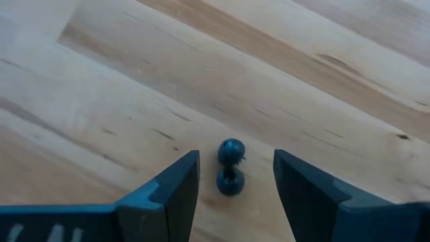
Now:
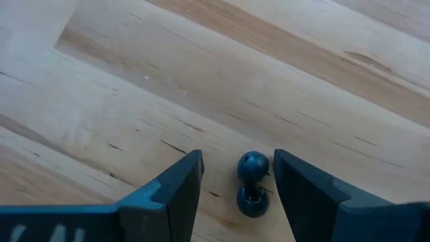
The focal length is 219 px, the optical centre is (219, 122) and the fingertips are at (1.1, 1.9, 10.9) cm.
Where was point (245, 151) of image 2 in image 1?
[225, 138]
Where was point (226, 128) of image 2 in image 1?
[210, 118]
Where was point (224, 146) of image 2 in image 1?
[208, 134]
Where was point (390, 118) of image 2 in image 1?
[355, 113]
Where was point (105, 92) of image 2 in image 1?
[102, 83]
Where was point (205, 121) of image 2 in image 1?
[192, 112]
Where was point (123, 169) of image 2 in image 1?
[116, 152]
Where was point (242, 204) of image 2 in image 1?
[220, 184]
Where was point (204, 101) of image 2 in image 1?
[192, 94]
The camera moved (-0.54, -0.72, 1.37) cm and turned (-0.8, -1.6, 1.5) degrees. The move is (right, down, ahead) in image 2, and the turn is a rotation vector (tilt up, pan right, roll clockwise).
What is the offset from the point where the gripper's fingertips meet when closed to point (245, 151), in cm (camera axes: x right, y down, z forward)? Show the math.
Match in image 1: (225, 138)
Lens distortion: small
With the camera's turn undone = (225, 138) rotated by (0.8, 1.6, -1.5) degrees = (231, 135)
Shift in y = 135 − 151 = -16 px
Pixels from centre = 135 − 122 = 13 px
Depth = (focal length × move down − pixels from centre × move ahead) / shift = (219 × (-0.72) − 13 × 1.37) / (-16) = (-157.68 − 17.81) / (-16) = -175.49 / (-16) = 11.0 cm
Right of the camera = (x − centre x) × depth / focal length = (245 − 219) × 11.0 / 219 = 1.3 cm
Down from the camera = (y − centre y) × depth / focal length = (151 − 122) × 11.0 / 219 = 1.5 cm
Offset = (right, down, depth) − fingertips = (1.3, 1.5, 11.0) − (1.1, 1.9, 10.9) = (0.2, -0.4, 0.1) cm
Would closing now pinch that exact spot? yes
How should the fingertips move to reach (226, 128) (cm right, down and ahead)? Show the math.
Match in image 1: (210, 118)
Lens distortion: small
With the camera's turn undone = (210, 118) rotated by (0.8, 1.6, -1.5) degrees = (216, 115)
Shift in y = 115 − 128 = -13 px
Pixels from centre = 115 − 122 = -7 px
Depth = (focal length × move down − pixels from centre × move ahead) / shift = (219 × (-0.72) − (-7) × 1.37) / (-13) = (-157.68 − (-9.59)) / (-13) = -148.09 / (-13) = 11.4 cm
Right of the camera = (x − centre x) × depth / focal length = (226 − 219) × 11.4 / 219 = 0.4 cm
Down from the camera = (y − centre y) × depth / focal length = (128 − 122) × 11.4 / 219 = 0.3 cm
Offset = (right, down, depth) − fingertips = (0.4, 0.3, 11.4) − (1.1, 1.9, 10.9) = (-0.7, -1.6, 0.5) cm
Would closing now pinch that exact spot? maybe
